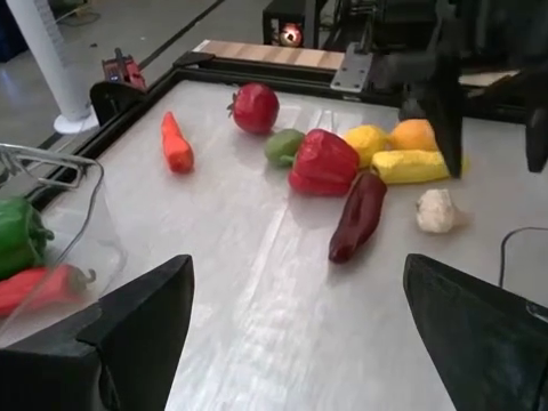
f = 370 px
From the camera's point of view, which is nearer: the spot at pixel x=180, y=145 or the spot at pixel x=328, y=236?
The spot at pixel x=328, y=236

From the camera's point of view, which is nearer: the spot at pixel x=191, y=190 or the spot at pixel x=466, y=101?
The spot at pixel x=191, y=190

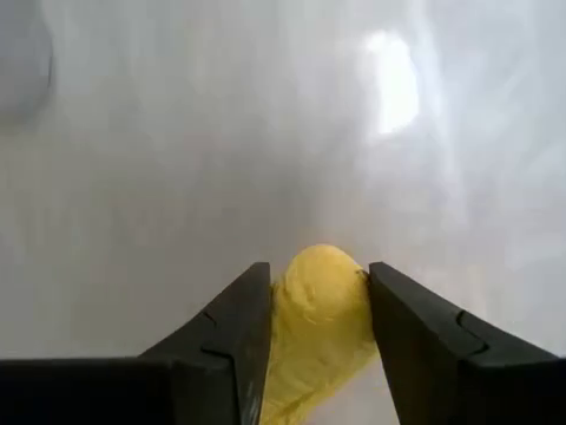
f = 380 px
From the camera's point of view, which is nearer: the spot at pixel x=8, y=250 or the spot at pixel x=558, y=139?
The spot at pixel x=558, y=139

